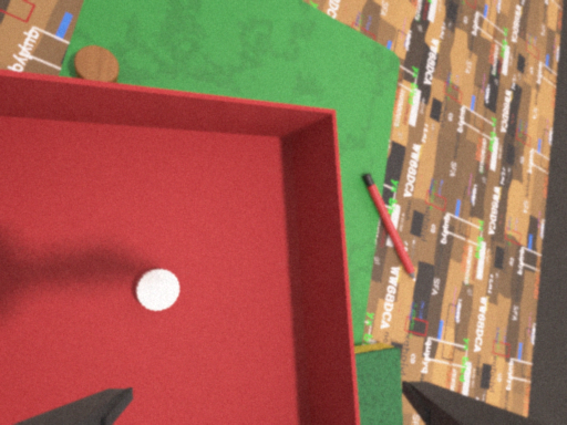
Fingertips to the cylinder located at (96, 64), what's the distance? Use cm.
27.5 cm
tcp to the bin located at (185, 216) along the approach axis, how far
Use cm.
19.4 cm
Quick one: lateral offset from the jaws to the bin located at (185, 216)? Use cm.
Left 7.7 cm
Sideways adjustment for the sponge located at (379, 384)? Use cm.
Right 10.3 cm
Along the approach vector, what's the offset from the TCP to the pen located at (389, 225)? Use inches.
11.2 in
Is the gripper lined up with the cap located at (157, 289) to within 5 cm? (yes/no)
No
